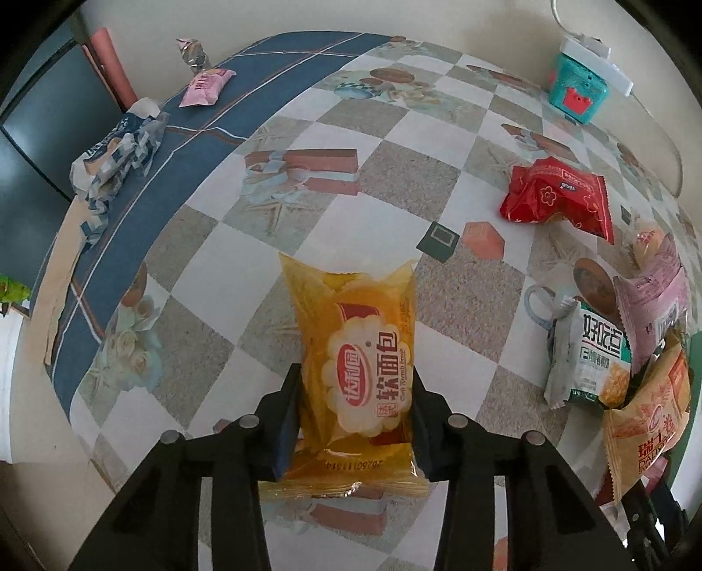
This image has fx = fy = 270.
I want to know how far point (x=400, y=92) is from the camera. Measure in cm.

~21.6 cm.

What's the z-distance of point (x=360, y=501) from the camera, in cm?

~11.0 cm.

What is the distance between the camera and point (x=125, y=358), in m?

~0.140 m.

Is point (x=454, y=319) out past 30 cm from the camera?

No.

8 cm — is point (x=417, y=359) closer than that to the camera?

No.

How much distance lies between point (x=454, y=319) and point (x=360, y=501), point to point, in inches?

~4.3 in.

